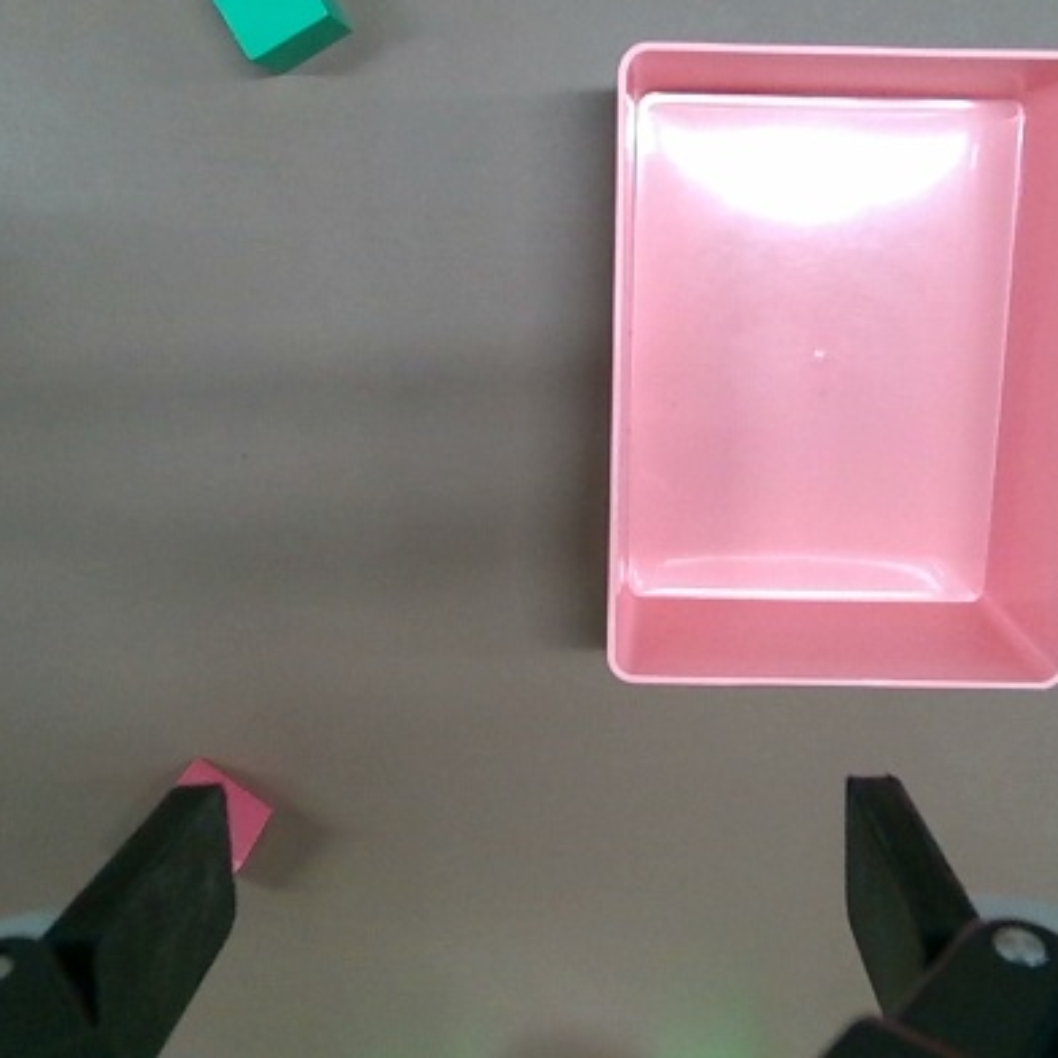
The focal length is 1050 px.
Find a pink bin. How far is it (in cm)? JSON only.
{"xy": [867, 233], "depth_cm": 59.8}
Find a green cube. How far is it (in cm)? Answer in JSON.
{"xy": [282, 12], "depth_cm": 53.7}
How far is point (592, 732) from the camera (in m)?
0.660
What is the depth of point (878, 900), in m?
0.131
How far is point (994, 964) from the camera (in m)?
0.101
